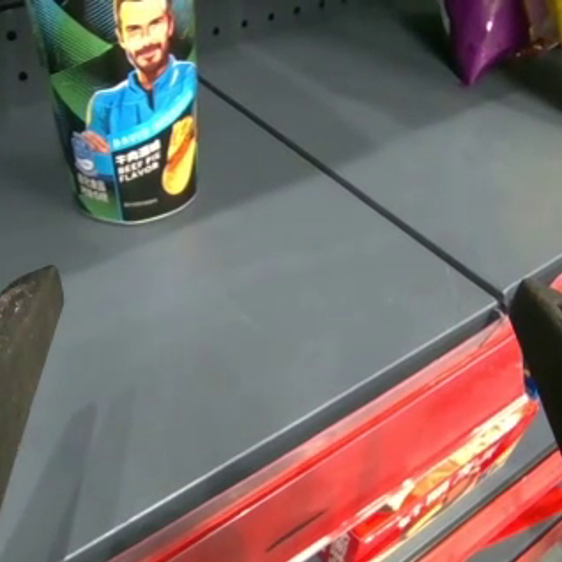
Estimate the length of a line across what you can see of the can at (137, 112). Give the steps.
Real size ≈ 5.9 cm
Opposite edges: (55, 112), (195, 112)
Size in pixels = 195 - 55 = 140 px
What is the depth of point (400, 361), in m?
0.223
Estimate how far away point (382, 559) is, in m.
0.549
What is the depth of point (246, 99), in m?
0.354
